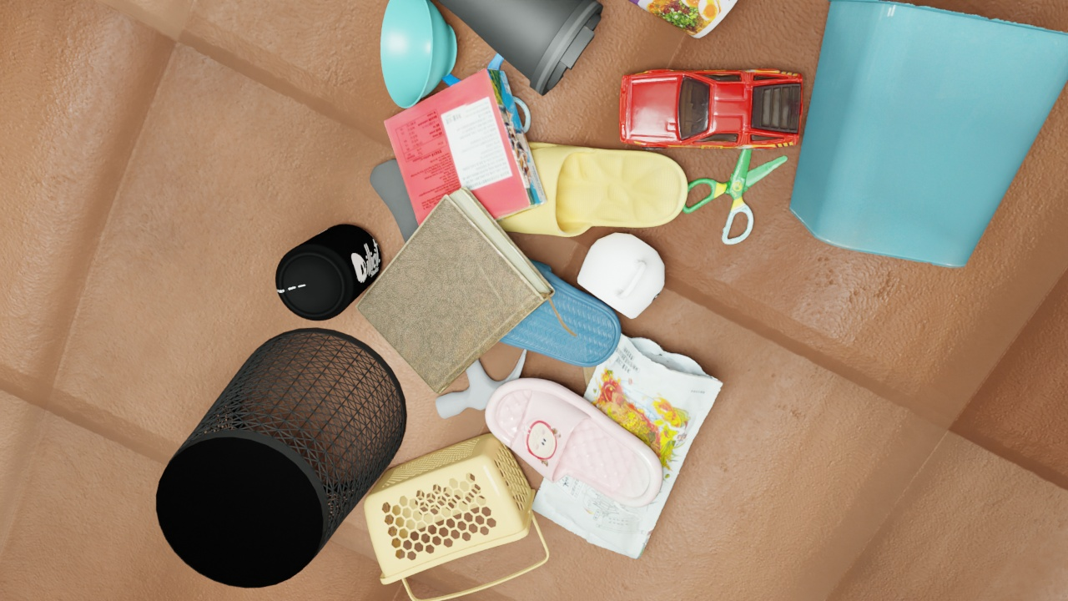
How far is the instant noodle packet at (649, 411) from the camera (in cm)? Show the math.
Edges: (672, 352), (582, 539)
Actual size across the line of sight: about 24.2 cm
Size in pixels = sqrt((672 - 582)^2 + (539 - 352)^2) = 208 px
Focal length: about 770 px
Distance from the camera = focal length * actual size / size in pixels = 770 * 24.2 / 208 = 89.6 cm
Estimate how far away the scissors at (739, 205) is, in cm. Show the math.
Edges: (776, 158), (732, 245)
Actual size across the line of sight: about 10.8 cm
Size in pixels = sqrt((776 - 732)^2 + (245 - 158)^2) = 97 px
Distance from the camera = focal length * actual size / size in pixels = 770 * 10.8 / 97 = 85.7 cm
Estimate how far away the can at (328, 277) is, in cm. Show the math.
Edges: (281, 300), (379, 245)
Actual size across the line of sight: about 12.1 cm
Size in pixels = sqrt((379 - 281)^2 + (300 - 245)^2) = 112 px
Distance from the camera = focal length * actual size / size in pixels = 770 * 12.1 / 112 = 83.2 cm
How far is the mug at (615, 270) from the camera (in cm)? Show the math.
Edges: (589, 247), (658, 295)
Actual size across the line of sight: about 8.9 cm
Size in pixels = sqrt((658 - 589)^2 + (295 - 247)^2) = 84 px
Distance from the camera = focal length * actual size / size in pixels = 770 * 8.9 / 84 = 81.6 cm
